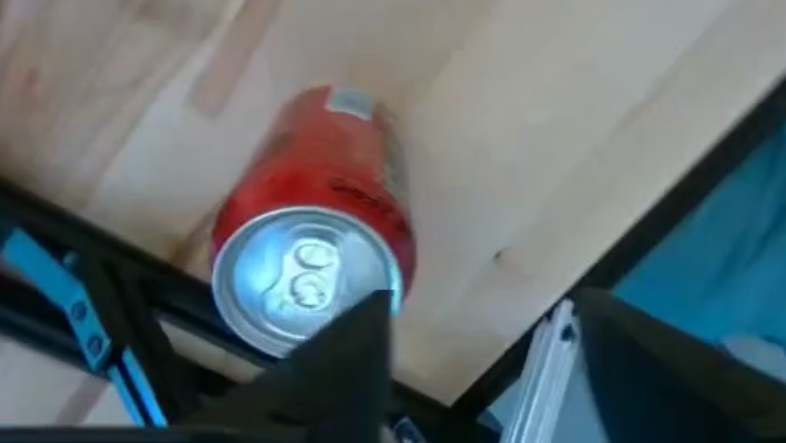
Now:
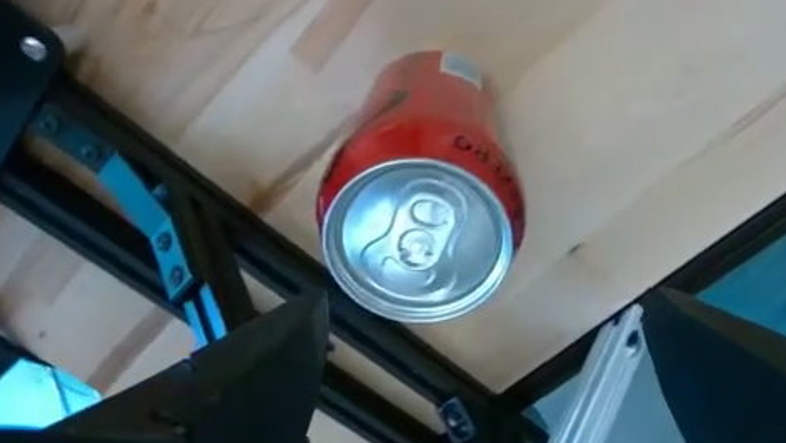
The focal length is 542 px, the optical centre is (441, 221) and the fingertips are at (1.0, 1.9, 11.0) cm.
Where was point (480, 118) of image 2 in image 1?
[364, 154]
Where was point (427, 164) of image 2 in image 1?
[304, 210]
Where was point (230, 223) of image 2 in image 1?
[151, 281]
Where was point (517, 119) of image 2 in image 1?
[416, 142]
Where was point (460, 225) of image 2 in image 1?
[347, 264]
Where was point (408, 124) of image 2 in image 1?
[286, 172]
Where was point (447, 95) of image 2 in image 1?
[330, 135]
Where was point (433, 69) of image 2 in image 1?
[320, 107]
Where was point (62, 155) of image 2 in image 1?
out of view
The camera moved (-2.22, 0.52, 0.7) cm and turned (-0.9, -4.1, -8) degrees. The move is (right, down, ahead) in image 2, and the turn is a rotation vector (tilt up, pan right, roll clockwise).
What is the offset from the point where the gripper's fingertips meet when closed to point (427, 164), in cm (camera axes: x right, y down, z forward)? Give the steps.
Match in image 1: (304, 210)
Lens distortion: small
Corrected for the turn = (304, 210) rotated by (0.9, 4.1, 8) degrees = (348, 186)
Disparity in x = 348 - 427 = -79 px
Pixels from centre = 348 - 441 = -93 px
Depth = (focal length * move right - pixels from centre * move ahead) / disparity = (542 * (-2.22) - (-93) * 0.7) / (-79) = (-1203.24 - (-65.1)) / (-79) = -1138.14 / (-79) = 14.4 cm
Right of the camera = (x - centre x) * depth / focal length = (427 - 441) * 14.4 / 542 = -0.4 cm
Down from the camera = (y - centre y) * depth / focal length = (164 - 221) * 14.4 / 542 = -1.5 cm
Offset = (right, down, depth) - fingertips = (-0.4, -1.5, 14.4) - (1.0, 1.9, 11.0) = (-1.4, -3.4, 3.4) cm
Between the fingers? no
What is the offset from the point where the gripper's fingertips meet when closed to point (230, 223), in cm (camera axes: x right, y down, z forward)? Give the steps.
Match in image 1: (151, 281)
Lens distortion: small, but there's too little parallax to triangulate reliably
Depth ~ 28.0 cm
Right of the camera = (x - centre x) * depth / focal length = (230 - 441) * 28.0 / 542 = -10.9 cm
Down from the camera = (y - centre y) * depth / focal length = (223 - 221) * 28.0 / 542 = 0.1 cm
Offset = (right, down, depth) - fingertips = (-10.9, 0.1, 28.0) - (1.0, 1.9, 11.0) = (-11.9, -1.8, 17.0) cm
Between the fingers? no
